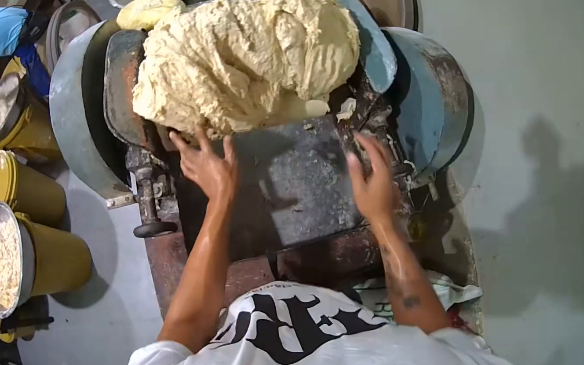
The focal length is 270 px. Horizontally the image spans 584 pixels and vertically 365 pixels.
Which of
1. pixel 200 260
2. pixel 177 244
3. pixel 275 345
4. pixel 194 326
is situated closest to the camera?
pixel 275 345

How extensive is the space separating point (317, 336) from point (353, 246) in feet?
1.551

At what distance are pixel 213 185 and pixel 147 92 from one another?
0.742 ft

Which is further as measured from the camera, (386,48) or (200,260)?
(386,48)

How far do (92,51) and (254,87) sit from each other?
17.67 inches

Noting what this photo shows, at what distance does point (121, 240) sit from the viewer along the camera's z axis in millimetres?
1318

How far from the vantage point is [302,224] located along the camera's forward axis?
1.060 meters

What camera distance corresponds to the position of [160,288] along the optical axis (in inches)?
23.52

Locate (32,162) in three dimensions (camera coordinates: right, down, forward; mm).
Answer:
(-1868, -155, 1276)

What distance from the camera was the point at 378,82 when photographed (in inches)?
21.80

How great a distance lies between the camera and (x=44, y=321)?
3.819 ft

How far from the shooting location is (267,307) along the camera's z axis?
1.008 feet

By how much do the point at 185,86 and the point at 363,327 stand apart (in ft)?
1.463

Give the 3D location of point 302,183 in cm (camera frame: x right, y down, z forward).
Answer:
(4.1, 0.4, 108.2)

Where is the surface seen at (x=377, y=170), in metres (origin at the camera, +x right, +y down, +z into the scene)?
(0.140, -0.020, 0.425)

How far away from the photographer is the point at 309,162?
1.093 m

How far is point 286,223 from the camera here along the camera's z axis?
1.053 metres

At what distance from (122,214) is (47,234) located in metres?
0.485

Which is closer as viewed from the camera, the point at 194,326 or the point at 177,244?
the point at 194,326

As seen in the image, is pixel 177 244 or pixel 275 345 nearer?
pixel 275 345

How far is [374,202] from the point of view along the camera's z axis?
418mm

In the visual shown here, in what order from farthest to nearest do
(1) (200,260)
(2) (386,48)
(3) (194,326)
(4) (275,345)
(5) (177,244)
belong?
(5) (177,244)
(2) (386,48)
(1) (200,260)
(3) (194,326)
(4) (275,345)

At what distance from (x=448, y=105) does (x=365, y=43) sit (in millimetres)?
243
